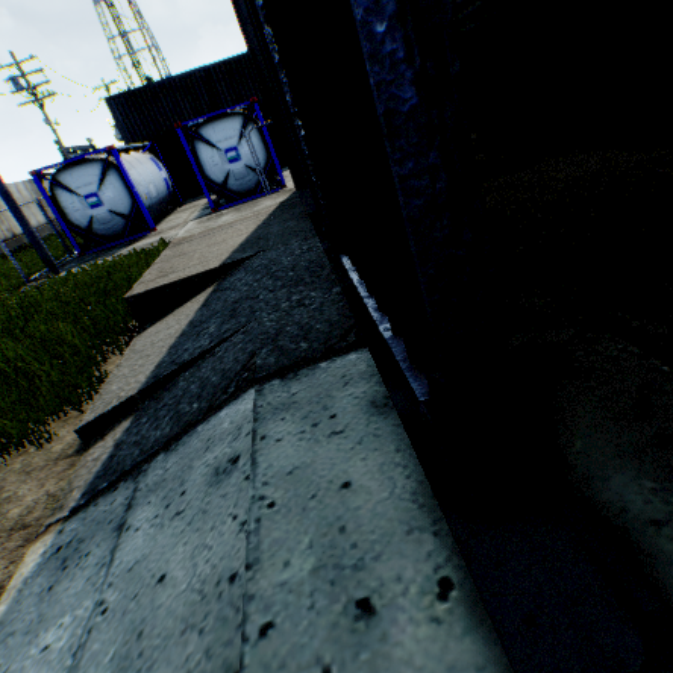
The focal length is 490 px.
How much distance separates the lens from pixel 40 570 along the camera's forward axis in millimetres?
3405

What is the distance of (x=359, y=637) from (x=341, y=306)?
3.19m

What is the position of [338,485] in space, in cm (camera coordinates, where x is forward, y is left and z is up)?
(230, -1, -73)

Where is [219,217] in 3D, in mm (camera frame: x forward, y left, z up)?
(12977, 2927, 2963)

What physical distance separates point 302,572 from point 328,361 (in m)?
1.83

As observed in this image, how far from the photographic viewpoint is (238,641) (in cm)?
172

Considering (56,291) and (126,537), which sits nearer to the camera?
(126,537)

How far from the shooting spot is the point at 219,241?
9682 mm

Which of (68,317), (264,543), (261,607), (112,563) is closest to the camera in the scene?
(261,607)

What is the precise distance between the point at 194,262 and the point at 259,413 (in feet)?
19.3

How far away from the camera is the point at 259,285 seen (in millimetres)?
5992

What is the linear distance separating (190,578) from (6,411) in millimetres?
5270

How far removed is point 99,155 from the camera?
18999mm

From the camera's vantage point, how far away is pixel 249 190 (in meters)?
19.2

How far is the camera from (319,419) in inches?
114

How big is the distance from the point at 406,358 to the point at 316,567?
4.78 feet

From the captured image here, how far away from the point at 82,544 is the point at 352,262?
3.35 m

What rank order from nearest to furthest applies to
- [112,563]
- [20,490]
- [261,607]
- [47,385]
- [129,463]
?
1. [261,607]
2. [112,563]
3. [129,463]
4. [20,490]
5. [47,385]

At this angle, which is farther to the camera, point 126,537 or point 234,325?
point 234,325

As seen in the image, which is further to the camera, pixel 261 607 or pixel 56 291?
pixel 56 291

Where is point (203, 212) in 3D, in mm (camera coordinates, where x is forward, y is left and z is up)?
(19901, 5058, 4701)

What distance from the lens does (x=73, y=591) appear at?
2.85 m

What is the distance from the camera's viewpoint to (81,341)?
26.0ft
